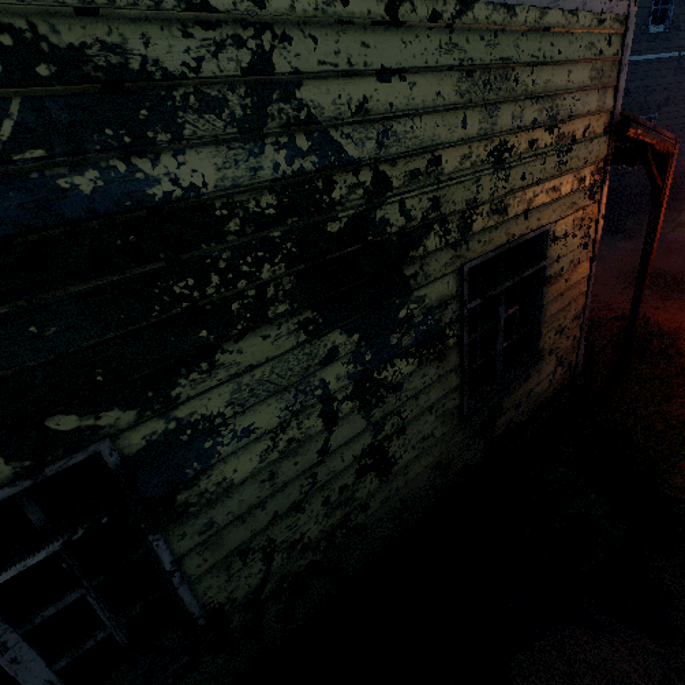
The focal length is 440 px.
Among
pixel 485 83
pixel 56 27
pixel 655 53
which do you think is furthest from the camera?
pixel 655 53

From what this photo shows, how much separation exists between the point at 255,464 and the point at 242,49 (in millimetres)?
2045

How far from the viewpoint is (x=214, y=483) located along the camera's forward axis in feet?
7.95

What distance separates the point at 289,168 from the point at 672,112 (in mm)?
18729

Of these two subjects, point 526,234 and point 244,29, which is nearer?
point 244,29

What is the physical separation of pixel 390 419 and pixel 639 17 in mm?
16640

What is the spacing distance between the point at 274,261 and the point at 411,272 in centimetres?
110

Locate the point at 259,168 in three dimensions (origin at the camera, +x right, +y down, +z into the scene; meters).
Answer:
(-0.38, -0.81, 2.14)

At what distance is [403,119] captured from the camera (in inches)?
104

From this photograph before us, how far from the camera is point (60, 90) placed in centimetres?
162

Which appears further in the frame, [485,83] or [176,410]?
[485,83]

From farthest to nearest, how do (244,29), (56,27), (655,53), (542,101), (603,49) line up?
1. (655,53)
2. (603,49)
3. (542,101)
4. (244,29)
5. (56,27)

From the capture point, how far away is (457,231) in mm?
3237

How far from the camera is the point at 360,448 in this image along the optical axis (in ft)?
10.4

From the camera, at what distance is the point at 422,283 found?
3.12 m

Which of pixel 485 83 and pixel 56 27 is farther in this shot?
pixel 485 83

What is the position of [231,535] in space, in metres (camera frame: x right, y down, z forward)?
(-0.65, 1.16, 2.59)

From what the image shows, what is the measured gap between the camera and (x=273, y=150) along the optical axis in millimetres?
2164

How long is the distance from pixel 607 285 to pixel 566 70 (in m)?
8.73

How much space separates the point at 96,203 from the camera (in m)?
1.76

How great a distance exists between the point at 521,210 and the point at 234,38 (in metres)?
2.70

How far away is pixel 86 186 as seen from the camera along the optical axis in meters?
1.73

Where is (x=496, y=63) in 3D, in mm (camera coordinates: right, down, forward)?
(1055, -1889, 3015)
